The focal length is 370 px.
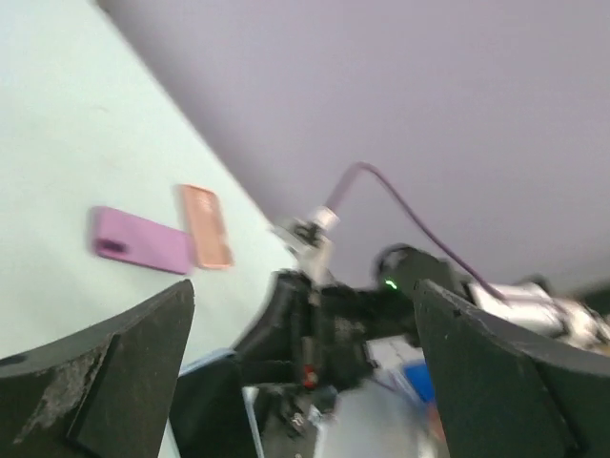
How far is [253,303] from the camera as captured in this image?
62.8 cm

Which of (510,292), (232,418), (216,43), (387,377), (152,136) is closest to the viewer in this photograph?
(232,418)

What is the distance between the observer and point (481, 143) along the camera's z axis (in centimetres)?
71.5

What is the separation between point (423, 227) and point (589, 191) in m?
0.321

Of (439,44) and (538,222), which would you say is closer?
(439,44)

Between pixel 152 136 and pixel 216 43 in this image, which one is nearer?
pixel 152 136

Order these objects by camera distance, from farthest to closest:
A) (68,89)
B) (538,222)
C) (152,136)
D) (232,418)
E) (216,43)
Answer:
(538,222), (216,43), (152,136), (68,89), (232,418)

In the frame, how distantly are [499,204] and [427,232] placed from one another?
0.157 m

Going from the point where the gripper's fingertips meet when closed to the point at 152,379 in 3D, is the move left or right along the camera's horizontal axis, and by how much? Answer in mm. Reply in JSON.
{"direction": "left", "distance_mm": 44}

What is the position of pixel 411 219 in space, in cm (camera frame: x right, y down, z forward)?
(23.0, -2.6, 83.2)

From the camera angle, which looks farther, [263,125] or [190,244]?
[263,125]

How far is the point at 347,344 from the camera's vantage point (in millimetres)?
357

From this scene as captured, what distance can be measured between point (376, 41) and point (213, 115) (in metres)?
0.360

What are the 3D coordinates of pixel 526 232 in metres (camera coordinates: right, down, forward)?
(0.470, 0.001, 0.796)

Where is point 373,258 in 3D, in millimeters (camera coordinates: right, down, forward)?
(158, 64, 910)

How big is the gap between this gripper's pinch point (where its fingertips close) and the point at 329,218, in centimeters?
21.2

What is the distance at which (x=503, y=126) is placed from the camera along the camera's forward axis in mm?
690

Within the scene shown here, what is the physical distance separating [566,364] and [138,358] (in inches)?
3.81

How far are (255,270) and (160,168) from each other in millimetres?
235

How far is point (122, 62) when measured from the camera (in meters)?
0.599

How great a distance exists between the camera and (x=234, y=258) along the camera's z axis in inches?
25.03

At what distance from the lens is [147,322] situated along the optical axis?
104mm

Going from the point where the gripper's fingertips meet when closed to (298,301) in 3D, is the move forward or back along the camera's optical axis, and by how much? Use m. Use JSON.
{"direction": "forward", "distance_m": 0.201}

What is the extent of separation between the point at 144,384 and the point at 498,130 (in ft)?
2.475

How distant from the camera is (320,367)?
344mm

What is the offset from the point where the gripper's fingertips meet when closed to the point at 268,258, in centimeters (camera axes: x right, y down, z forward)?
(-7.5, 3.3, 56.6)

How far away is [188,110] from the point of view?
0.723 meters
